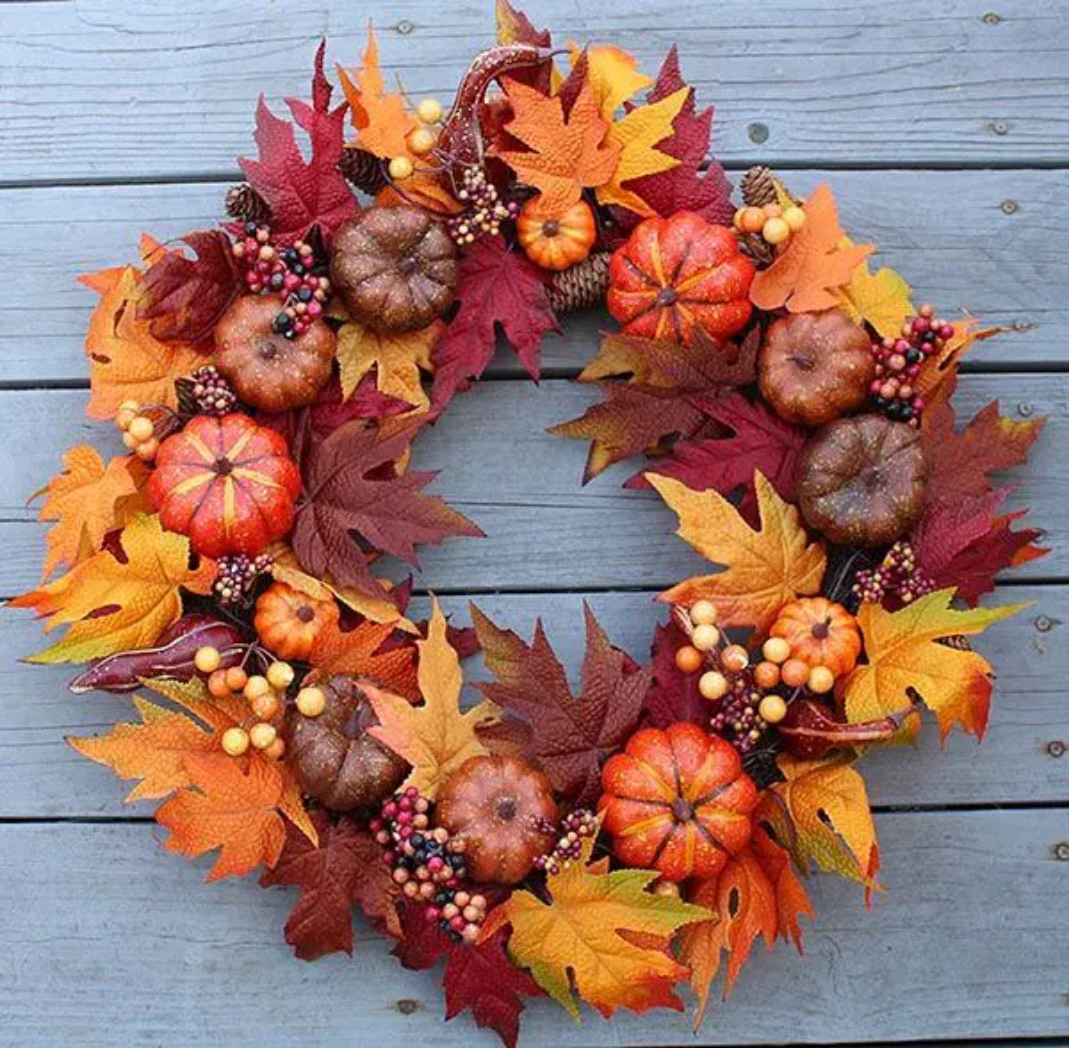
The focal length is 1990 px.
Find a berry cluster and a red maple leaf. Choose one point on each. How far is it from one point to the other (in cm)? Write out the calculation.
Berry cluster: pixel (428, 865), depth ≈ 122.6 cm
Red maple leaf: pixel (300, 175), depth ≈ 130.8 cm
Gap across the image ≈ 44.7 cm
Depth gap = 130.8 - 122.6 = 8.2 cm
Total distance = √(gap across the image² + depth gap²) = √(44.7² + 8.2²) = 45.4 cm
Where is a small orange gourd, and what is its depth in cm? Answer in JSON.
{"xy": [820, 633], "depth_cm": 125.3}
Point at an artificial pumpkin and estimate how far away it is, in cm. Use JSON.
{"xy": [677, 801], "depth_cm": 123.3}
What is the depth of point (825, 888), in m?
1.348
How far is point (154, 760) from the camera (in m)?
1.258
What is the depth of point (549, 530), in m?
1.383
